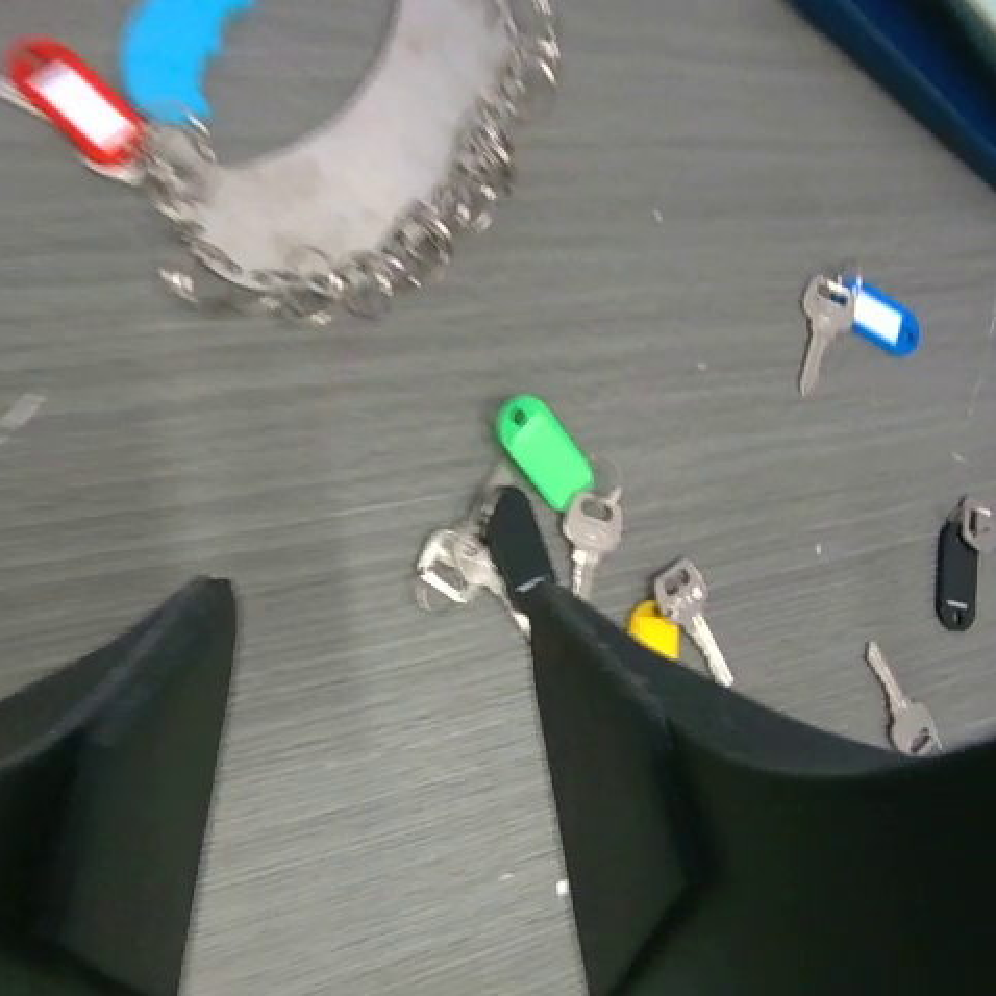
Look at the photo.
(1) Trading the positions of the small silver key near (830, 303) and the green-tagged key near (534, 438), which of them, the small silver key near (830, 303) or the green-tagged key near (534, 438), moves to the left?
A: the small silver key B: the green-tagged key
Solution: A
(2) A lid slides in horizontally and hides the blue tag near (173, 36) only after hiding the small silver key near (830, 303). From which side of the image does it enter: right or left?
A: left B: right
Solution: B
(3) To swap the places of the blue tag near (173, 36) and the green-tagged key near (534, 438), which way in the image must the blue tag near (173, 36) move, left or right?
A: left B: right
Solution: B
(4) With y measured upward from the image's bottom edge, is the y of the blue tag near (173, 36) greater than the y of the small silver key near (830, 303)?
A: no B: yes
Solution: B
